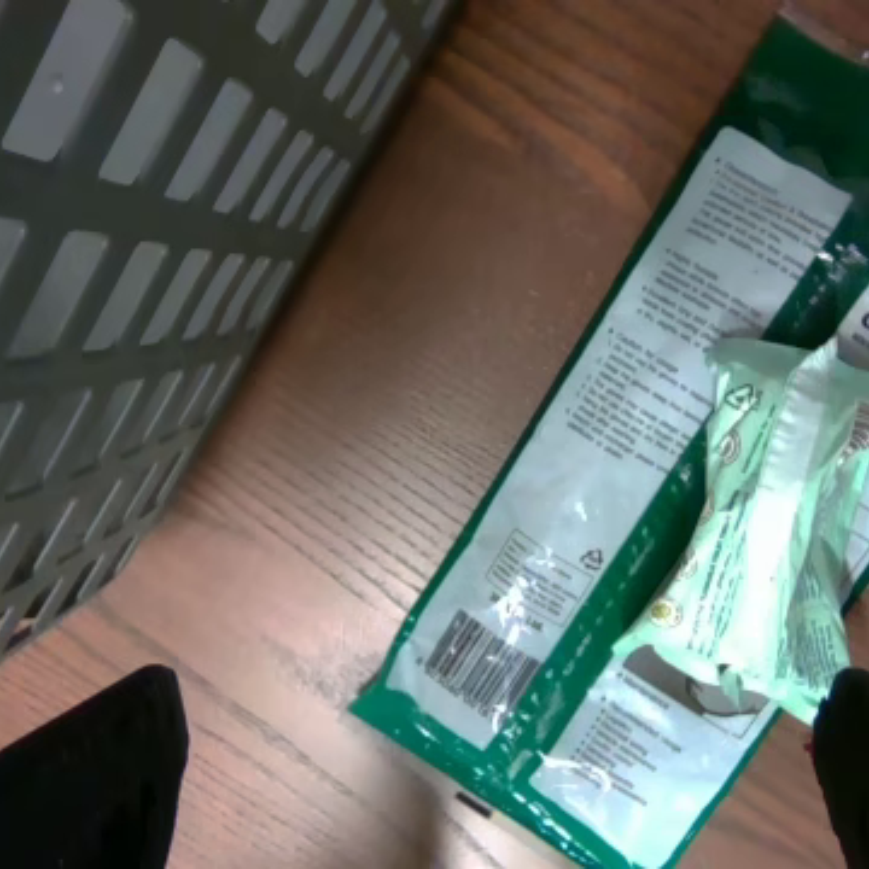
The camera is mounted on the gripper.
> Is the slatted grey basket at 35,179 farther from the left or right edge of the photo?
Right.
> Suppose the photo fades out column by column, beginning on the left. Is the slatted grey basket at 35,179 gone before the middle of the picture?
Yes.
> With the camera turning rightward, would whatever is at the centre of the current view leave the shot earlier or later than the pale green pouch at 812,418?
Earlier.
